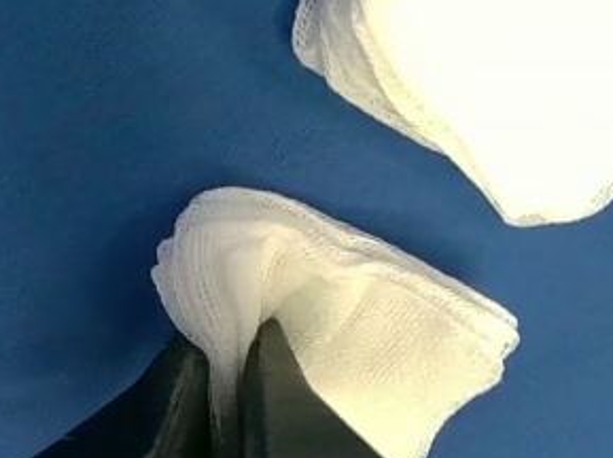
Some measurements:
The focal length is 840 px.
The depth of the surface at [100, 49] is 0.120 m.
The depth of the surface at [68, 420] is 0.150 m.
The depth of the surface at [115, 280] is 0.139 m.
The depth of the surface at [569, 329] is 0.176 m.
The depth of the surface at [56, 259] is 0.134 m.
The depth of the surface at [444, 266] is 0.158 m.
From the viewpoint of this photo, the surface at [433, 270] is 0.153 m away.
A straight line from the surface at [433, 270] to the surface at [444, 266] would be 0.006 m long.
